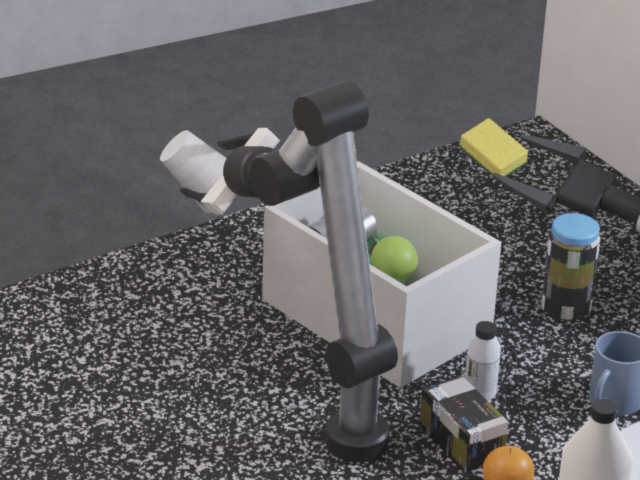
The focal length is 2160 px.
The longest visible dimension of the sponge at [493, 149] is 0.1 meters.
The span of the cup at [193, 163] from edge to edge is 0.1 meters.
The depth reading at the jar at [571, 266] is 3.3 meters.
